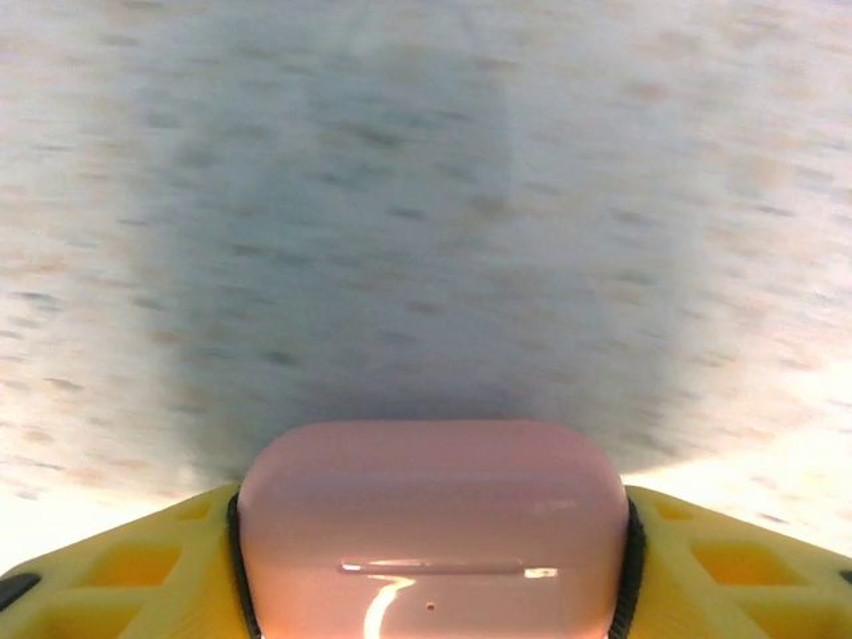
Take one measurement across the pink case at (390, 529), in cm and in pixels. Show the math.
Real span ≈ 5.5 cm
Endpoints: (241, 529), (625, 529)
Apparent span = 625 - 241 = 384 px
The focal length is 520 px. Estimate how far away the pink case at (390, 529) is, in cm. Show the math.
Distance = focal length · real span / apparent span = 520 · 5.5 / 384 = 7.4 cm
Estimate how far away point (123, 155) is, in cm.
8.0
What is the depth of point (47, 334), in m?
0.089
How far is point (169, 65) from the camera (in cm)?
7.7
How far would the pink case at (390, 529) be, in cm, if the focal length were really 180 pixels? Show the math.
Distance = focal length · real span / apparent span = 180 · 5.5 / 384 = 2.6 cm
